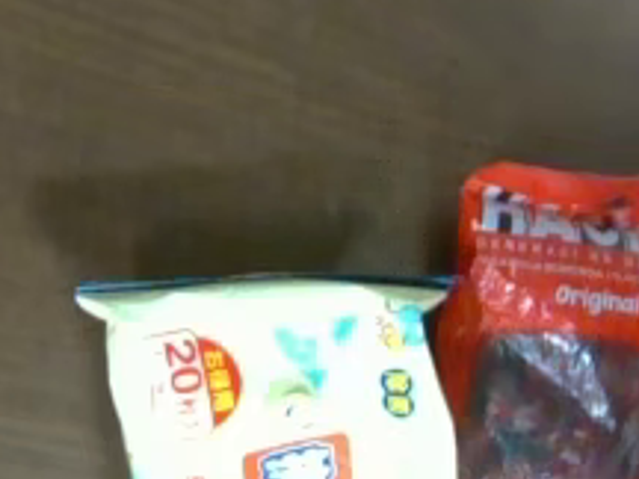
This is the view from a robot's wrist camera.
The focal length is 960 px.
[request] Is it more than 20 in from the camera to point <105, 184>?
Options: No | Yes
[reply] No
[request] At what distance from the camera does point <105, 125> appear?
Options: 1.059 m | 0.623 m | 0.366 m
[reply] 0.366 m
